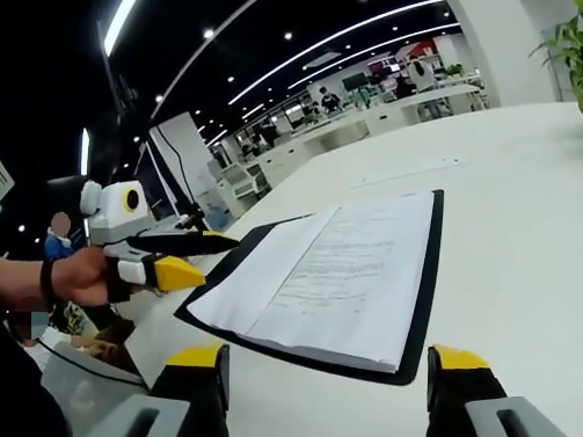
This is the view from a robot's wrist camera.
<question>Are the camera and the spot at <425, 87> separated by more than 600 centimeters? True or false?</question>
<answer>False.</answer>
